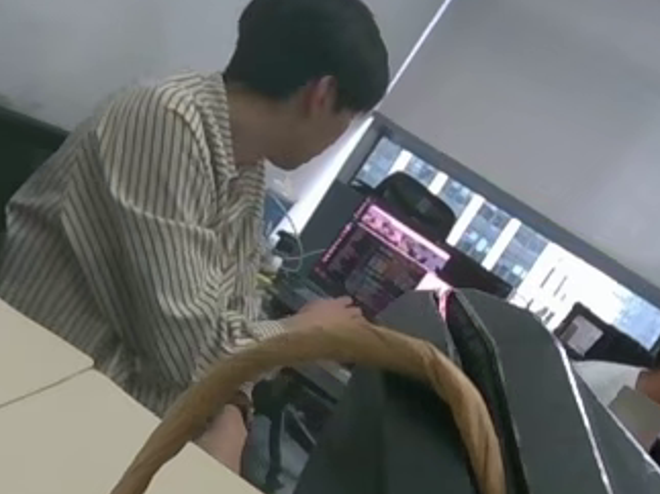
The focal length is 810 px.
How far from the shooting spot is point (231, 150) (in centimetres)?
102.0

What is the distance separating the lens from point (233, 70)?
1.038 metres

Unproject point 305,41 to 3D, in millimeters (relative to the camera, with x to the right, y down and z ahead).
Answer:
(-30, -249, 984)

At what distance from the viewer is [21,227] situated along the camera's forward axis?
0.994 meters

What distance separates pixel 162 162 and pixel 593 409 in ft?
2.973

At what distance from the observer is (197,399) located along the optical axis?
0.300 feet

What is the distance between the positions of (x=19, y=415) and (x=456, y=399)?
54.9 centimetres

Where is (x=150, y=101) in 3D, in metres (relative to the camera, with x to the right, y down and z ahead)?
(-0.209, -0.170, 0.946)

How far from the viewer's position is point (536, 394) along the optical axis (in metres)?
0.069

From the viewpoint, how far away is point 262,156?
1.070 meters

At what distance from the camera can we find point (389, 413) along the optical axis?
0.215 ft

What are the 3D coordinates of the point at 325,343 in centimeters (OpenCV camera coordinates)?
(0.0, 0.9, 7.5)

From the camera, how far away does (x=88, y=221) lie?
3.155 feet

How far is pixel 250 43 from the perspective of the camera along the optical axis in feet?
3.330
